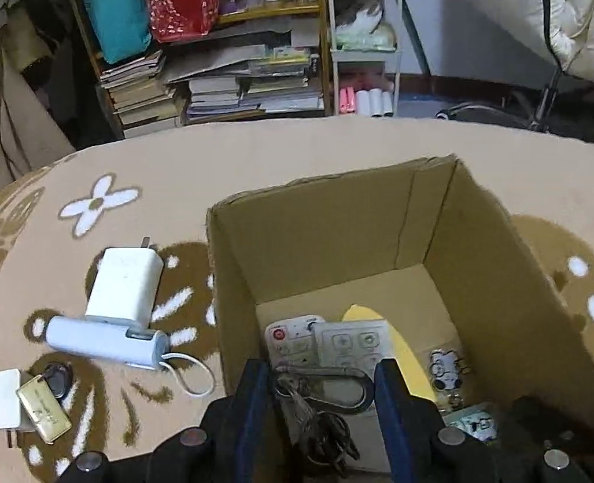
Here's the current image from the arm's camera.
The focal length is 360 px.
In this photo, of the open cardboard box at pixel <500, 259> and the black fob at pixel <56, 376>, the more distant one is the black fob.
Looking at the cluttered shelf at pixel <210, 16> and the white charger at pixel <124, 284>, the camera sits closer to the white charger.
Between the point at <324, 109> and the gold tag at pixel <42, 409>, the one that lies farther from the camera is the point at <324, 109>.
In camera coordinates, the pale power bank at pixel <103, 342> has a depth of 23 centimeters.
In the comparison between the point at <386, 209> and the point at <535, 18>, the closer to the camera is the point at <386, 209>.
